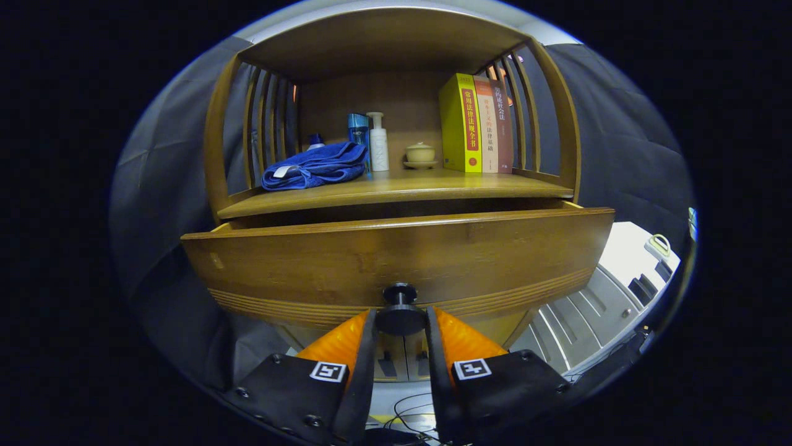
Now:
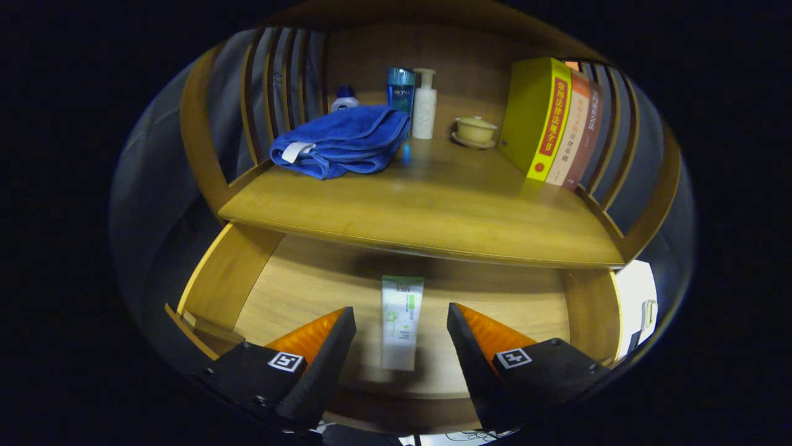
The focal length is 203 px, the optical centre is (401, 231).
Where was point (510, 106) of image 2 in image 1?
[444, 128]
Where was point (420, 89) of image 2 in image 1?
[373, 129]
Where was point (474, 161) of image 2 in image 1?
[425, 174]
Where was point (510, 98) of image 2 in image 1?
[442, 122]
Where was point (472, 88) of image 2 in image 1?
[414, 122]
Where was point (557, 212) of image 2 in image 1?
[496, 181]
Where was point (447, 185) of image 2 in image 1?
[400, 180]
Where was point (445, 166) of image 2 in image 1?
[399, 175]
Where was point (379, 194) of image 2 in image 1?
[348, 188]
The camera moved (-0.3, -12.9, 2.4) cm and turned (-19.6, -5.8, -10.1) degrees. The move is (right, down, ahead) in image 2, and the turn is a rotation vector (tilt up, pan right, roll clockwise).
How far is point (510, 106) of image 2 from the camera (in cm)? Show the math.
In image 1: (444, 128)
Lens distortion: too large to triangulate
Estimated depth: about 32.1 cm
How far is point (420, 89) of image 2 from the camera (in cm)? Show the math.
In image 1: (373, 129)
Lens distortion: too large to triangulate
Estimated depth: about 35.7 cm
